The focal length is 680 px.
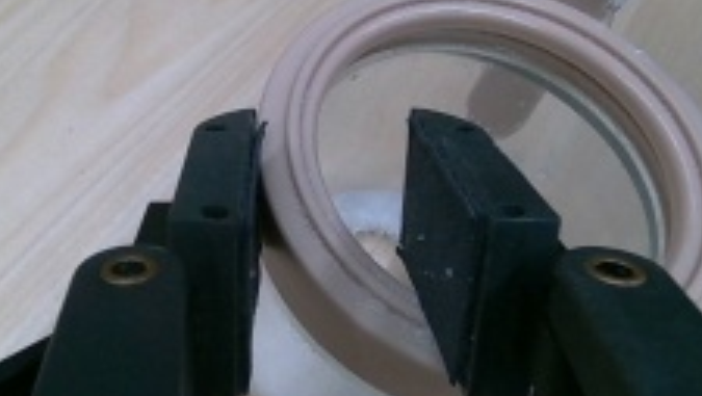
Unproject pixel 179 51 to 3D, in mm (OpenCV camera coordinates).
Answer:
(-60, -51, 229)

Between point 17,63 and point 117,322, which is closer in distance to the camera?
point 117,322

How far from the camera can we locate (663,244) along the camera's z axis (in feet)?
0.346

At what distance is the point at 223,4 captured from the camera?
0.243m

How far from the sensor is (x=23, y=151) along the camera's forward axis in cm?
19.8

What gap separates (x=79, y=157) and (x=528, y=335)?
16.0 centimetres

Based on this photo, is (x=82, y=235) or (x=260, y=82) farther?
(x=260, y=82)

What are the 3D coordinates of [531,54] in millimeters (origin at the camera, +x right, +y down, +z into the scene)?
(31, -25, 121)

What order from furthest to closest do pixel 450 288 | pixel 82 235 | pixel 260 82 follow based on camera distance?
pixel 260 82
pixel 82 235
pixel 450 288

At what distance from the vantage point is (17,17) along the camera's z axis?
22.4 centimetres

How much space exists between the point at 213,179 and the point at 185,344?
0.088 feet

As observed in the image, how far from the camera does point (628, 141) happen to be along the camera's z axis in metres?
0.113

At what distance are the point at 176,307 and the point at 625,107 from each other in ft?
0.265

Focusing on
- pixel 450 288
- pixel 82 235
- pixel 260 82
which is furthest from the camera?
pixel 260 82

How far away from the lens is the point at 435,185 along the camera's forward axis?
0.300 feet

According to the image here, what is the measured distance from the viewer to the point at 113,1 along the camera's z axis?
235mm

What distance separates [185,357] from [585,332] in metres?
0.038

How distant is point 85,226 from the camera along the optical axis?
190mm

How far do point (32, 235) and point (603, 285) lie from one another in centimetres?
16.2

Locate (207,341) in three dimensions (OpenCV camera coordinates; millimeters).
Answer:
(-17, 17, 79)

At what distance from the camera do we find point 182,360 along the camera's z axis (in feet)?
0.196
